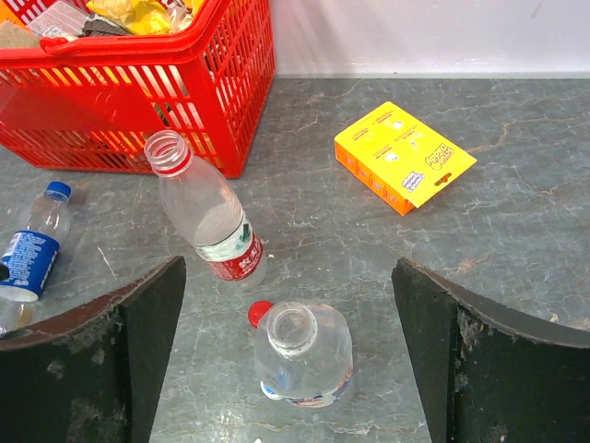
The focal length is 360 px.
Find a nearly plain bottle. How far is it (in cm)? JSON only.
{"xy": [305, 355], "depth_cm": 22.2}
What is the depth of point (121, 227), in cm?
52.1
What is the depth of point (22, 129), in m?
0.500
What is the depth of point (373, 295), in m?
0.409
